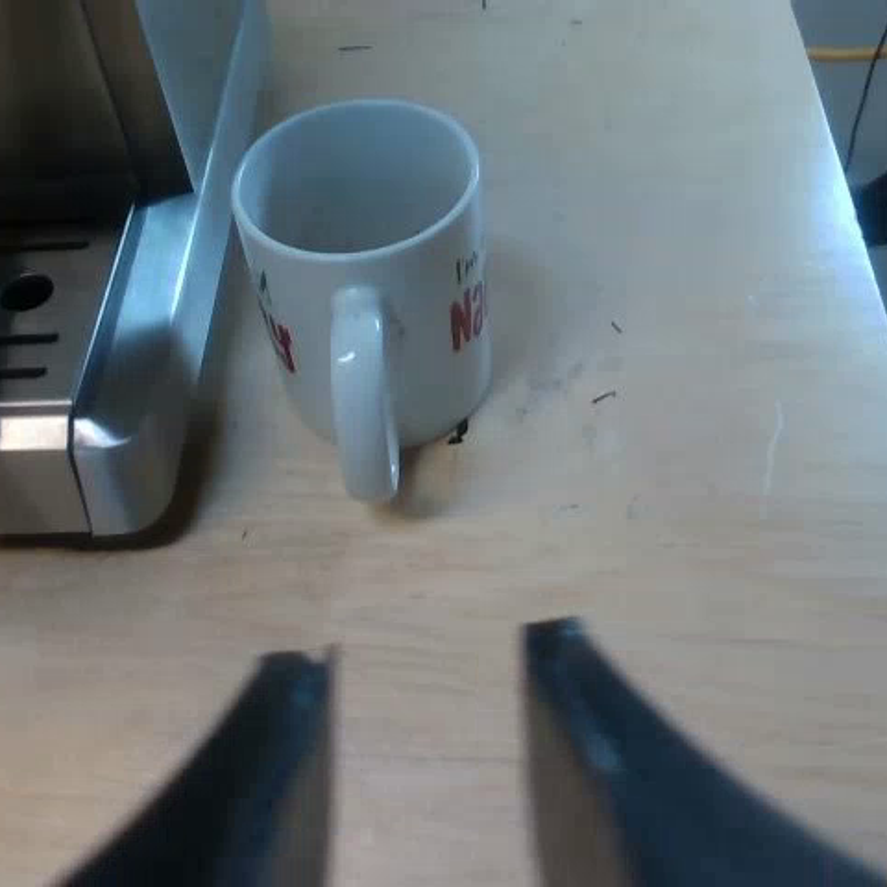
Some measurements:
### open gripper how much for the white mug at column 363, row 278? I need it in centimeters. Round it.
About 8 cm.

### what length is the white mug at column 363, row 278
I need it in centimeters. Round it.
Maybe 14 cm.

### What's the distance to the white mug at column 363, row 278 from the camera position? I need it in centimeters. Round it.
Close to 35 cm.

